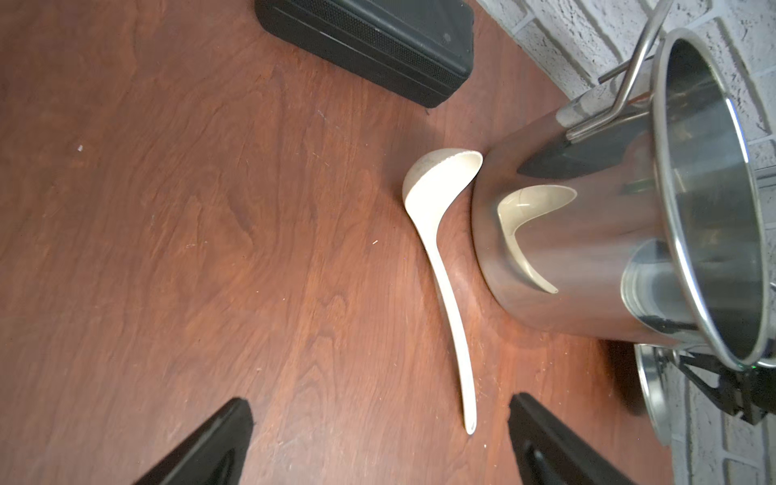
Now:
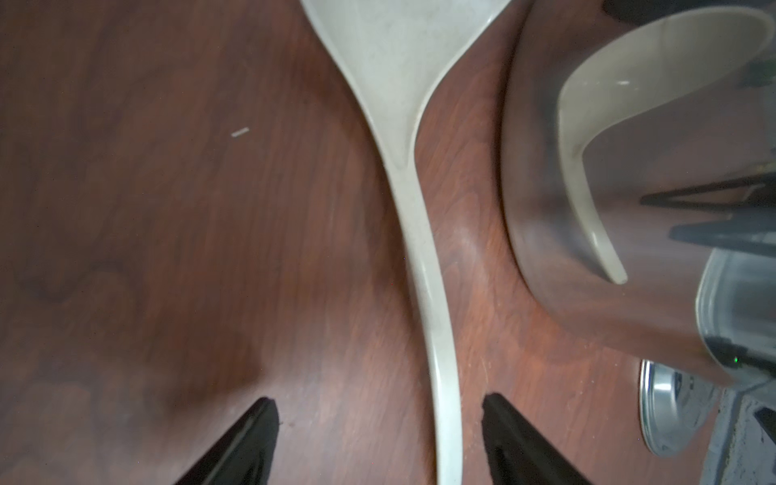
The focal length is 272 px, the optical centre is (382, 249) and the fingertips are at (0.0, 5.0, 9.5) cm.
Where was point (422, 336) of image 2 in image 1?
[447, 326]
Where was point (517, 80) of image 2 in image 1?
[475, 204]
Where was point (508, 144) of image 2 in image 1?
[476, 232]
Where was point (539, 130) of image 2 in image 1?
[487, 227]
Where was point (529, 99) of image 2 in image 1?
[481, 214]
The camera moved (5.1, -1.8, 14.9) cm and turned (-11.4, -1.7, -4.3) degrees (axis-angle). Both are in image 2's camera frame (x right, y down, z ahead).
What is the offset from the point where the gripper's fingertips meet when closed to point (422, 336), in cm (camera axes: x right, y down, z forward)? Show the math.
In image 1: (447, 326)
Lens distortion: small
Without the rotation = (447, 326) rotated by (11.4, 1.7, 4.3) degrees = (449, 275)
Shift in y = 275 - 336 = -61 px
Pixels from centre = 275 - 249 = 26 px
Depth = (focal length * move down - pixels from centre * move ahead) / shift = (272 * (-1.8) - 26 * 14.9) / (-61) = (-489.6 - 387.4) / (-61) = -877 / (-61) = 14.4 cm
Right of the camera ~ 2.1 cm
Down from the camera ~ 4.3 cm
Offset = (right, down, depth) - fingertips = (2.1, 4.3, 14.4) - (0.0, 5.0, 9.5) = (2.1, -0.7, 4.9) cm
Would the fingertips close on that exact spot? no
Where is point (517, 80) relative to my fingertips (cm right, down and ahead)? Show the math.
In image 1: (475, 204)
Lens distortion: small
Without the rotation = (475, 204) rotated by (11.4, 1.7, 4.3) degrees = (495, 153)
Shift in y = 153 - 80 = 73 px
Pixels from centre = 153 - 249 = -96 px
Depth = (focal length * move down - pixels from centre * move ahead) / shift = (272 * (-1.8) - (-96) * 14.9) / 73 = (-489.6 - (-1430.4)) / 73 = 940.8 / 73 = 12.9 cm
Right of the camera ~ 6.4 cm
Down from the camera ~ -7.5 cm
Offset = (right, down, depth) - fingertips = (6.4, -7.5, 12.9) - (0.0, 5.0, 9.5) = (6.4, -12.5, 3.4) cm
Would the fingertips close on that exact spot? no
